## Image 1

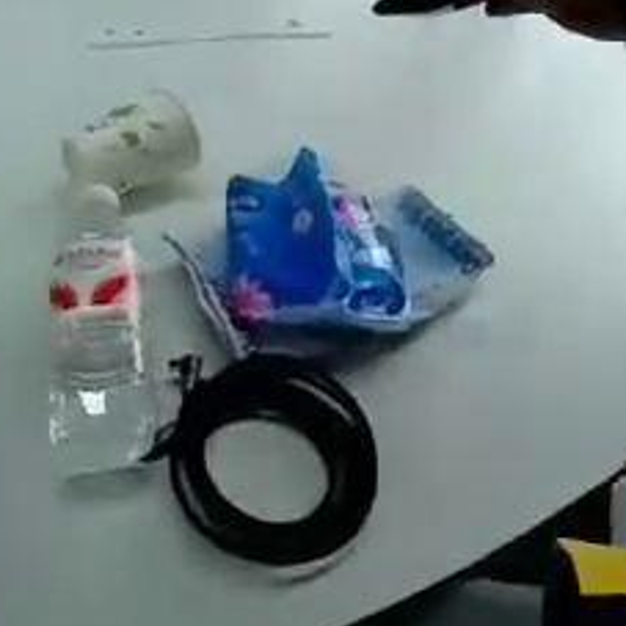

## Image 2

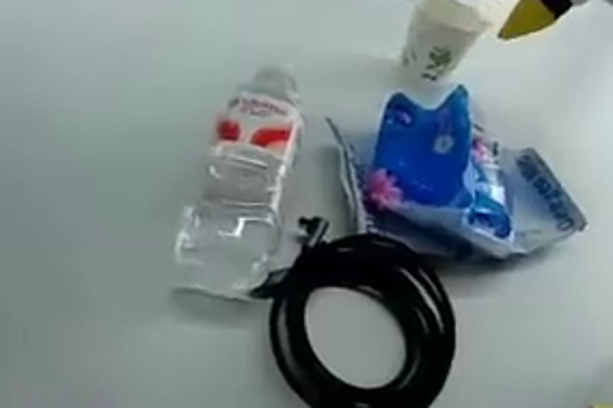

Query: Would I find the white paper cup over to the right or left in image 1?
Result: left
